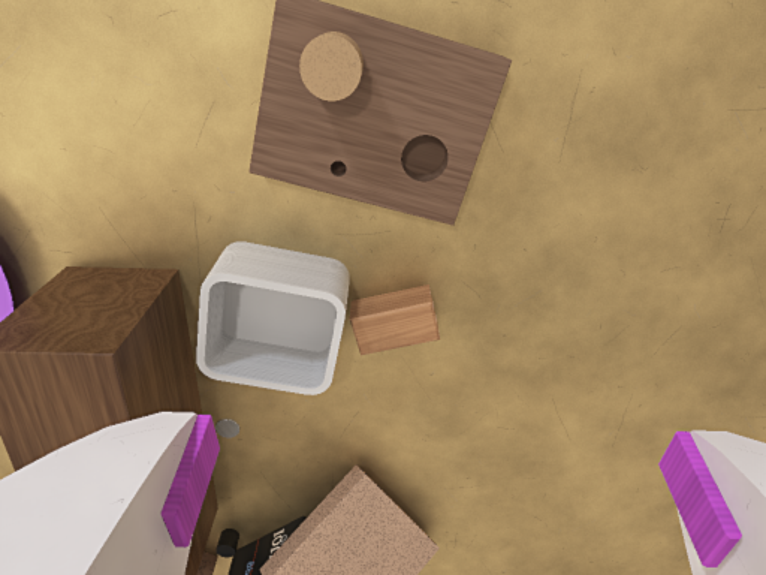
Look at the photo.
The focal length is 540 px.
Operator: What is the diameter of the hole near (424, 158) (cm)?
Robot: 3
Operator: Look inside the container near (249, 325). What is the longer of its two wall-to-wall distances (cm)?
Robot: 8
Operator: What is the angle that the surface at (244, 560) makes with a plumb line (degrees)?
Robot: 0
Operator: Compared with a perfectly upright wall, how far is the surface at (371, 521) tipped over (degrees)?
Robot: 58
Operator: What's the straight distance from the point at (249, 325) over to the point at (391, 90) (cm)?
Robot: 19
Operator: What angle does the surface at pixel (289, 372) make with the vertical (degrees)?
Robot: 0
